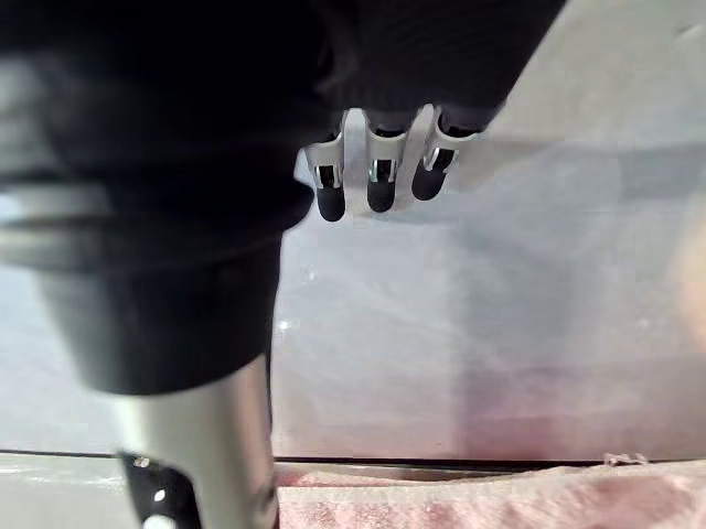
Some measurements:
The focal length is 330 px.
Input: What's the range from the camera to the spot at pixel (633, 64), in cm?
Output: Roughly 12.6 cm.
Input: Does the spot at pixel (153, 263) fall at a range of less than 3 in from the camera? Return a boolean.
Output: true
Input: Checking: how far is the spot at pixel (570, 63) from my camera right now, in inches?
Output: The camera is 5.1 in from the spot at pixel (570, 63).
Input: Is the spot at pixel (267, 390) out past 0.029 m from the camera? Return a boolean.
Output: true
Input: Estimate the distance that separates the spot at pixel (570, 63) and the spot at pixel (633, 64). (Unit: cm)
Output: ~2.3 cm
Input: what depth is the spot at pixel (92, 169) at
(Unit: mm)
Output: Its depth is about 41 mm.
